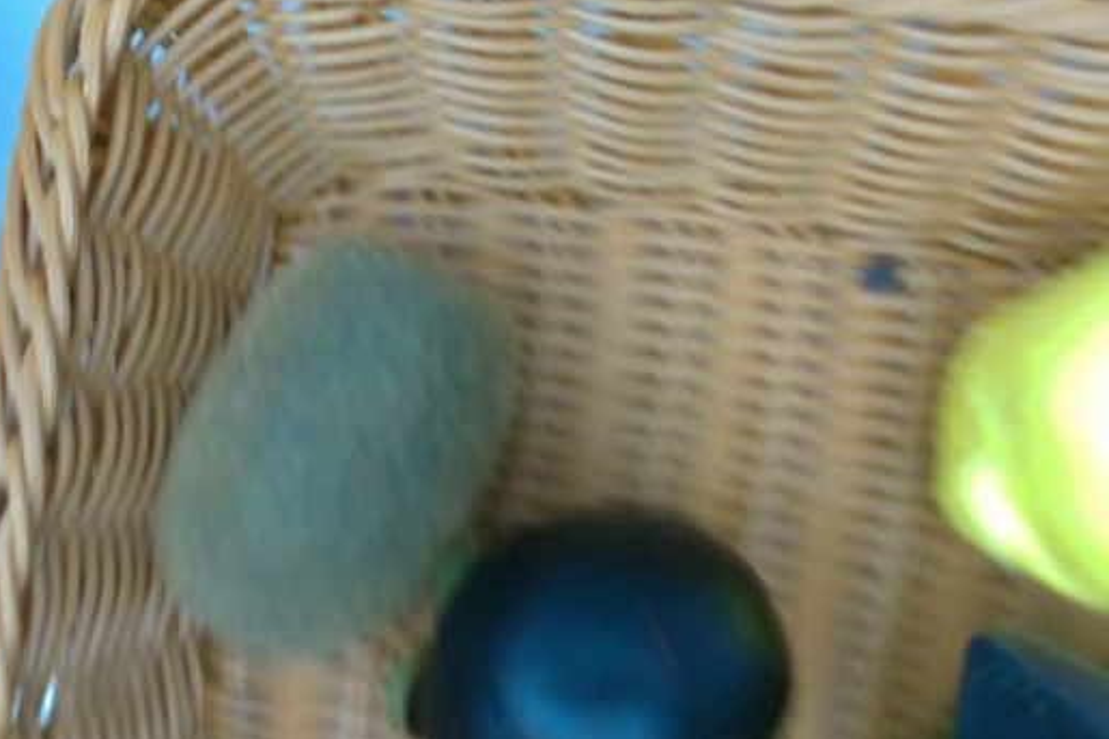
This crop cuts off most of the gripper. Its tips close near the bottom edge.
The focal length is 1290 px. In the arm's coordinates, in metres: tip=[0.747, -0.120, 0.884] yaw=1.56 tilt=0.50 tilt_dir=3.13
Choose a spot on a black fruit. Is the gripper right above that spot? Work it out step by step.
Black fruit: pixel (604, 684)
Where the gripper would land: (448, 628)
Error right in the picture ≈ 0.023 m
Error up in the picture ≈ -0.007 m
Picture right, in the arm's axes = (cos(yaw), sin(yaw)) = (cos(1.56), sin(1.56)) = (0.011, 1.000)
Picture up, in the arm's axes = (-sin(yaw), cos(yaw)) = (-1.000, 0.011)
Move = error right × picture right + error up × picture up = 0.023 × (0.011, 1.000) + (-0.007) × (-1.000, 0.011) = (0.007, 0.023) m
Goal = tip + move = (0.747, -0.120) + (0.007, 0.023) = (0.754, -0.097) m
Length of the move = √(0.007² + 0.023²) = 0.024 m
Lined up (within 0.02 m)? 0.024 ≥ 0.02, so no
